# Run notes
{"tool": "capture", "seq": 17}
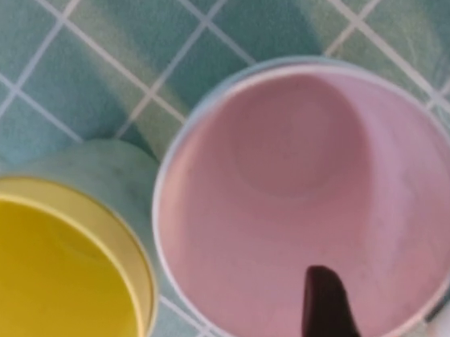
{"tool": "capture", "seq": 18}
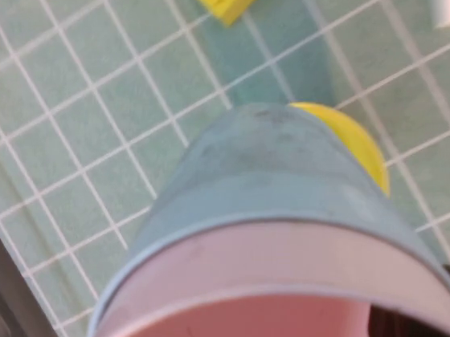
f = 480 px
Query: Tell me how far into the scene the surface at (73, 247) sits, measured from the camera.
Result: 364 millimetres
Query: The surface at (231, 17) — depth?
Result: 309 millimetres
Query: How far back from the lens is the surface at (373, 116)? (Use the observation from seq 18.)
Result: 313 millimetres
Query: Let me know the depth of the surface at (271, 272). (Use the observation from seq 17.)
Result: 166 millimetres
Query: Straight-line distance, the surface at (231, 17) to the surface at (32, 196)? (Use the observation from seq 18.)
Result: 196 millimetres
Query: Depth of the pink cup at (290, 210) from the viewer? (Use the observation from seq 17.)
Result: 202 millimetres
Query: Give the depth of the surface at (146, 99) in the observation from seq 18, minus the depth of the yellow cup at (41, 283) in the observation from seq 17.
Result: 142 millimetres
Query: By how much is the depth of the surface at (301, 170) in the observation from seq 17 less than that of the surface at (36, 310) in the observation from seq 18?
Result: 166 millimetres
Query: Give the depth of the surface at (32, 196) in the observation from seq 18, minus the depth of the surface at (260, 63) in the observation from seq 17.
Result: 160 millimetres
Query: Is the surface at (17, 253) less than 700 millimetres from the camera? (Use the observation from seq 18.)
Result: Yep
